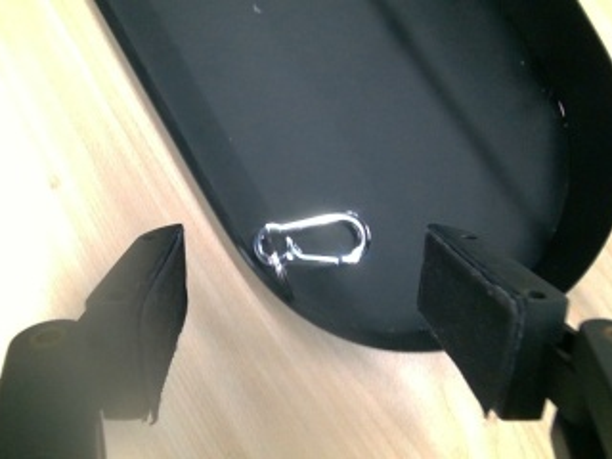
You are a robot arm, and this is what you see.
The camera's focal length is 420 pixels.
(1) Depth reading at the small silver clasp located at (312, 240) (inches)? Answer in JSON.
Solution: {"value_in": 7.1}
(2) Which has the larger depth value, the spot at pixel (553, 352) or the spot at pixel (297, 146)? Answer in JSON.
Solution: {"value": "spot at pixel (297, 146)"}
(3) From where this photo was taken, how far away is the spot at pixel (415, 295) (inches)? Answer in JSON.
Solution: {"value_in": 7.2}
(4) Between the spot at pixel (272, 33) and the spot at pixel (446, 240), what's closest to the camera? Answer in JSON.
Solution: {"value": "spot at pixel (446, 240)"}
(5) Need depth of the spot at pixel (35, 127) from the camera. (Unit: inches) Answer in JSON.
Solution: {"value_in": 6.9}
(6) What's the z-distance of the spot at pixel (58, 46) from the camera (inches)? Answer in JSON.
Solution: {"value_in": 7.0}
(7) need distance the small silver clasp located at (312, 240) to the spot at pixel (297, 146)
(Unit: inches) Answer in JSON.
Solution: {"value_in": 1.6}
(8) Estimate the real-world distance between the spot at pixel (415, 295) and the spot at pixel (58, 46). (Unit: inches) Answer in JSON.
Solution: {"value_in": 7.6}
